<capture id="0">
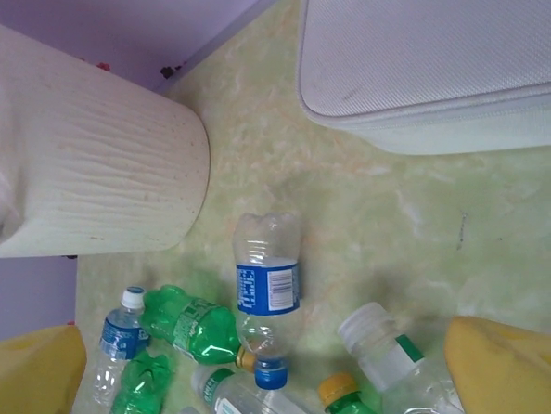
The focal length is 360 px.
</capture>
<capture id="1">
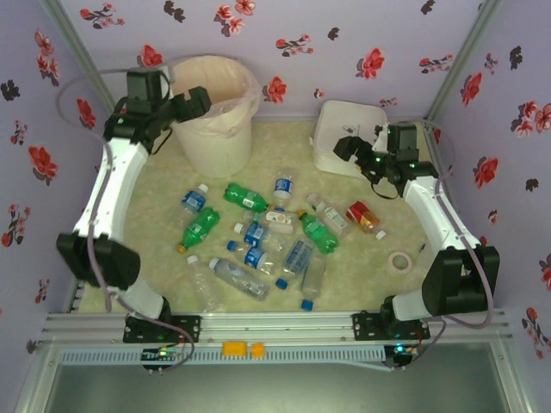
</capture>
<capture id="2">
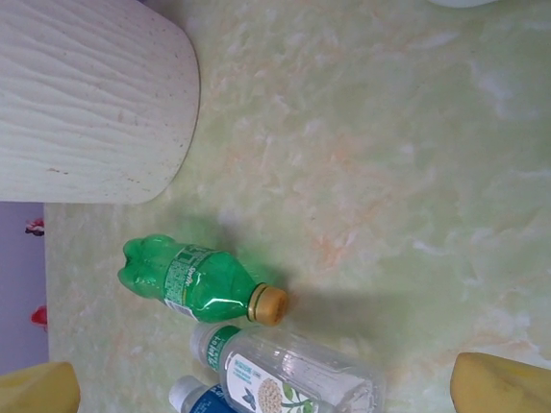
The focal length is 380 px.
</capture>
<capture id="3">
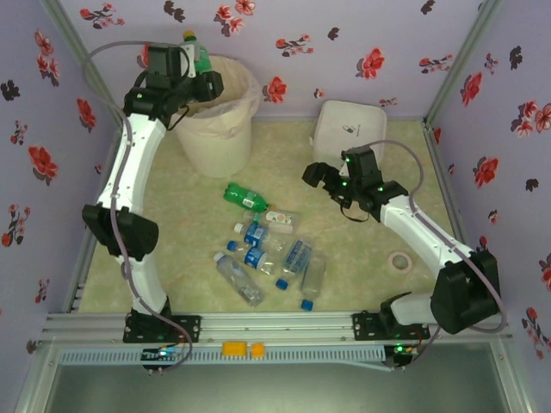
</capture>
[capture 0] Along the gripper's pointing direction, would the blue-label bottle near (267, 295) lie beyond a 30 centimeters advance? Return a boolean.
false

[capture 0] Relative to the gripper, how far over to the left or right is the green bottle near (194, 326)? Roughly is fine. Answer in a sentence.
The sideways correction needed to align the end effector with the green bottle near (194, 326) is 7 centimeters left.

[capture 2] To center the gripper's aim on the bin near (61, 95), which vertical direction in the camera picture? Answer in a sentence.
In the wrist camera frame, the gripper points at the bin near (61, 95) by going up.

